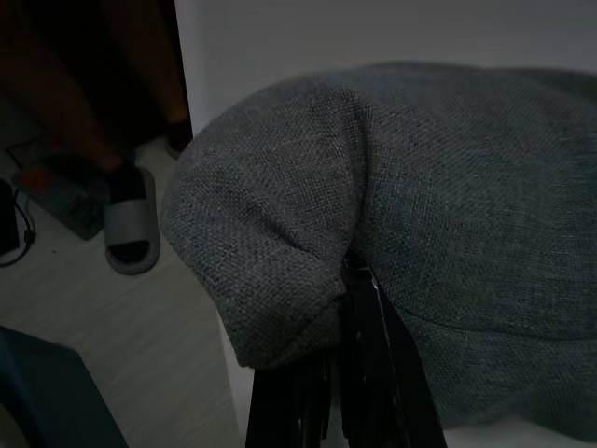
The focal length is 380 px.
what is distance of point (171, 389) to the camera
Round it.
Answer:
around 71 cm
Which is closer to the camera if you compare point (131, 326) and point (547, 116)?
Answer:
point (547, 116)
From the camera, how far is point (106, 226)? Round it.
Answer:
around 80 cm
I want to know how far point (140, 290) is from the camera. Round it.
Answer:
around 79 cm
